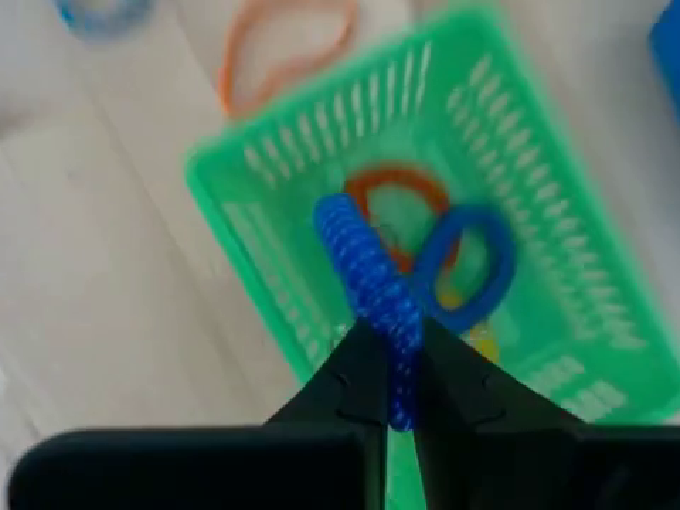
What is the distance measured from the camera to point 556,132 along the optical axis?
0.14 metres

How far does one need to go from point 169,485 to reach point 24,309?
211 millimetres

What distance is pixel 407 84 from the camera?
0.563 ft

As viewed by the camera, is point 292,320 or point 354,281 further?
point 292,320

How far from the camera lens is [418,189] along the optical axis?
0.20 m

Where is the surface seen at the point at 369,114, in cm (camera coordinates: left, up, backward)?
(-1.2, 5.5, -17.9)

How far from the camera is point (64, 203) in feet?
0.67

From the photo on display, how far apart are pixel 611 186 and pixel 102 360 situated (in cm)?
24.0

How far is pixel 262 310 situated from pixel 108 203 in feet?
0.34

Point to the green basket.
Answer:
(570, 319)

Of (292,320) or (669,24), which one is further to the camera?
(669,24)

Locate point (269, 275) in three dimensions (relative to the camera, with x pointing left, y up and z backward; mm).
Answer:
(24, -7, -159)

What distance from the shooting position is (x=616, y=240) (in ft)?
0.47

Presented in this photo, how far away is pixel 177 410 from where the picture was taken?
20.6 cm

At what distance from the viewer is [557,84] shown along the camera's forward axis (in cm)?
20.0

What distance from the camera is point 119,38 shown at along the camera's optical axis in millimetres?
202

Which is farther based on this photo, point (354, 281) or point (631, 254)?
point (631, 254)

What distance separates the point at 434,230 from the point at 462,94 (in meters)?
0.06
